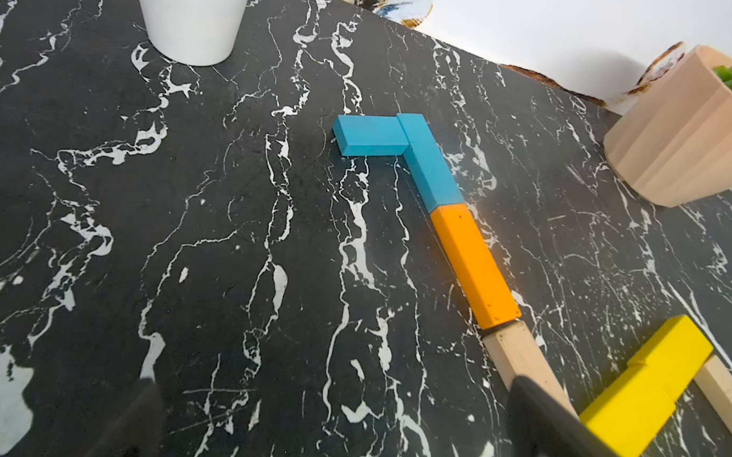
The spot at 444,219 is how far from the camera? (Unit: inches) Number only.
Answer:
10.8
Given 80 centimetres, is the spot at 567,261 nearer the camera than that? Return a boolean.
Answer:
True
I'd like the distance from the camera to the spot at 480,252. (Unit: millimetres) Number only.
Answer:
272
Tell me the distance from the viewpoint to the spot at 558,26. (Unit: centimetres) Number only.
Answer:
46.4
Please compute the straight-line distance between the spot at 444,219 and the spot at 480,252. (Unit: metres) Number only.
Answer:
0.034
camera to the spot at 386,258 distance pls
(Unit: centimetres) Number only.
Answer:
25.6
